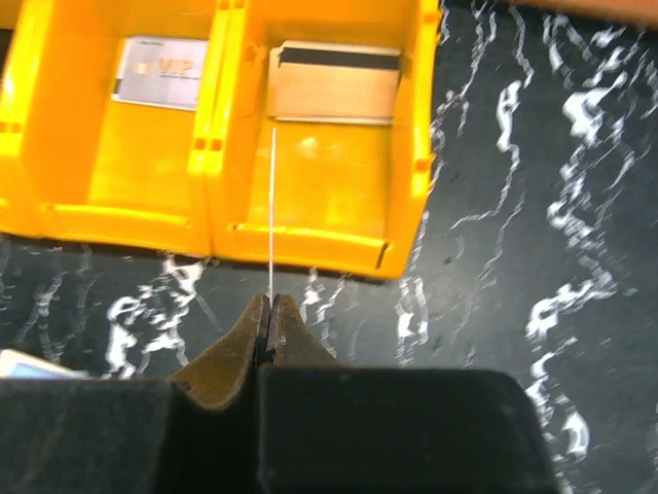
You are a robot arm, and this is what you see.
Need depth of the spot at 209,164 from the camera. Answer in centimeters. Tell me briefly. The camera depth at the spot at 209,164 is 24.2 centimeters.
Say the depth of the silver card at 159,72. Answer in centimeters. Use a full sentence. From the viewpoint of this photo, the silver card at 159,72 is 33.2 centimeters away.
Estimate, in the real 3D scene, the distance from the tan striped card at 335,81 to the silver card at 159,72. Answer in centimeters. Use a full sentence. The distance from the tan striped card at 335,81 to the silver card at 159,72 is 13.5 centimeters.
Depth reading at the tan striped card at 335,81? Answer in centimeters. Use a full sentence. The camera sees the tan striped card at 335,81 at a depth of 32.4 centimeters.
